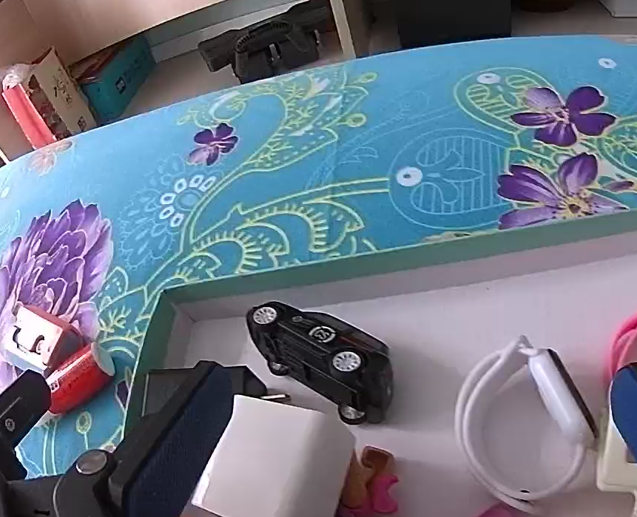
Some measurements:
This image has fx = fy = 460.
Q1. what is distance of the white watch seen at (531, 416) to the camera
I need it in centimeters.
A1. 15.8 cm

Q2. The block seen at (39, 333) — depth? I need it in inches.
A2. 10.2 in

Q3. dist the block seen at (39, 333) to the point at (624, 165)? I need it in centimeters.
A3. 38.0 cm

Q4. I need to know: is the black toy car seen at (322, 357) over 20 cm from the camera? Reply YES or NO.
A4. NO

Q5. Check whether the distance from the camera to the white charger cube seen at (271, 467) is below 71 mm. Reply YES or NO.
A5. NO

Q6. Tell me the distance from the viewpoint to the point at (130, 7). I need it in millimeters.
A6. 1298 mm

